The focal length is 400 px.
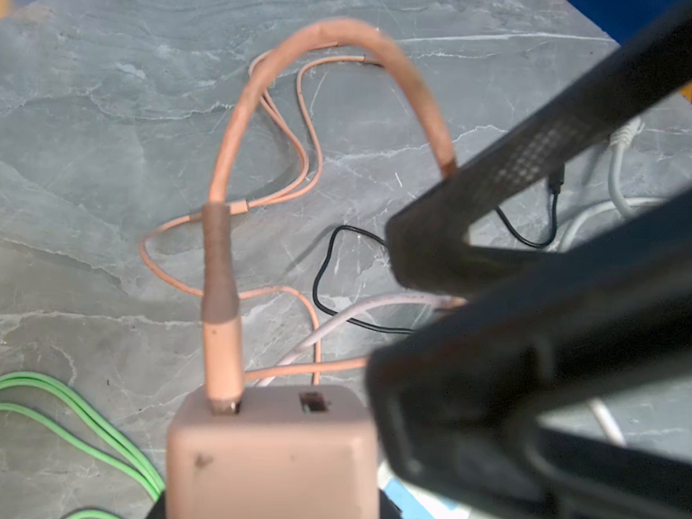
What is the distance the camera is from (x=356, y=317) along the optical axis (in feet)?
0.891

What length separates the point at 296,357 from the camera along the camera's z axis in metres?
0.251

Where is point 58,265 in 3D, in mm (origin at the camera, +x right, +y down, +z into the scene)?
(-184, 3, 228)

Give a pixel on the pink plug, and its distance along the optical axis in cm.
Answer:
[262,459], 6.8 cm

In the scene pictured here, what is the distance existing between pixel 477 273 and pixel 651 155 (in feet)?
1.276

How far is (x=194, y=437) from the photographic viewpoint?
6.7cm

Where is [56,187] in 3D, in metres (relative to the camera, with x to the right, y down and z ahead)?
(-0.197, -0.046, 0.244)

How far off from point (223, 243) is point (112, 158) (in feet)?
0.788

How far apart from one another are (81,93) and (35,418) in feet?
0.710

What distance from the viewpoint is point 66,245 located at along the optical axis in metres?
0.233

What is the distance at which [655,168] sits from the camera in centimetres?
39.5

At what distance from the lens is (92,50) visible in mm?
288

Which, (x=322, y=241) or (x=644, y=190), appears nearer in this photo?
(x=322, y=241)

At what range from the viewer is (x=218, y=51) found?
319 mm

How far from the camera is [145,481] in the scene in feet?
0.654

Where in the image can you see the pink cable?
(230, 138)

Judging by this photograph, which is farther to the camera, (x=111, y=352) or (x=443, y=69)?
(x=443, y=69)

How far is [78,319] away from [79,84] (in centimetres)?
17.0

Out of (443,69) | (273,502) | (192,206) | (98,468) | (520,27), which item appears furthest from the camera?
(520,27)
